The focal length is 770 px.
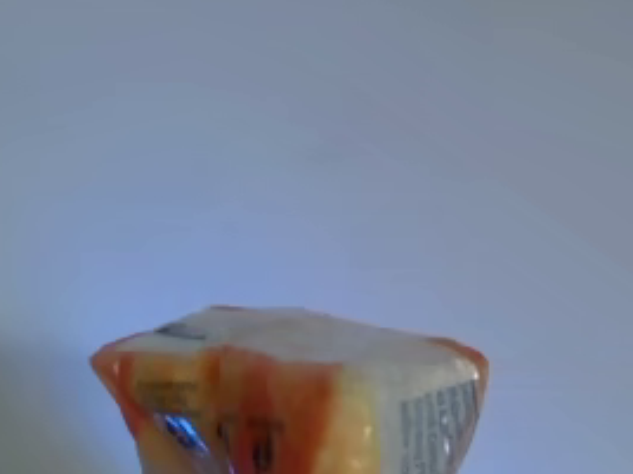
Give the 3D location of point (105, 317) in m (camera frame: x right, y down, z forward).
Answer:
(-0.072, 0.028, 0.264)

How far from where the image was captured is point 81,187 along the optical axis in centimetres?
26.1

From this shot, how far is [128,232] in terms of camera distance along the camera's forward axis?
0.844 ft

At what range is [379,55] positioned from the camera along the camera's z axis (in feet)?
0.75

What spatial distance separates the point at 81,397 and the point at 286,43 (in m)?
0.14

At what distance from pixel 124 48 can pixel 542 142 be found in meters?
0.13

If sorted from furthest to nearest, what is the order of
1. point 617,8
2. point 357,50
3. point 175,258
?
point 175,258 > point 357,50 > point 617,8

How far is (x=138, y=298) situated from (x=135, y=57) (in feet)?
0.26

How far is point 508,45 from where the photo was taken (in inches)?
8.55

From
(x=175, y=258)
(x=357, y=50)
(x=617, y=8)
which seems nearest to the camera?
(x=617, y=8)

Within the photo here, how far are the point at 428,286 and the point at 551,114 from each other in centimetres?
6.0

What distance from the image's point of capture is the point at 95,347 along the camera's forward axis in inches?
10.47

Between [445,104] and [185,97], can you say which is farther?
[185,97]

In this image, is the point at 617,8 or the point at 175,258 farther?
the point at 175,258

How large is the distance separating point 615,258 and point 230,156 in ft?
0.39

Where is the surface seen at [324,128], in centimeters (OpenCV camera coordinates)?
(0.3, -3.2, 23.4)

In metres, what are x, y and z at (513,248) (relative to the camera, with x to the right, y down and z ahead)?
(0.057, 0.004, 0.222)

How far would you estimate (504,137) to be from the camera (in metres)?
0.22

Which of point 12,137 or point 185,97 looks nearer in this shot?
point 185,97

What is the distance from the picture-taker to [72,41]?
0.26m

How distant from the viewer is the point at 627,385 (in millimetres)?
216

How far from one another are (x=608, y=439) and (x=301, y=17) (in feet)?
0.51

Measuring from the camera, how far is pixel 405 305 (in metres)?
0.23
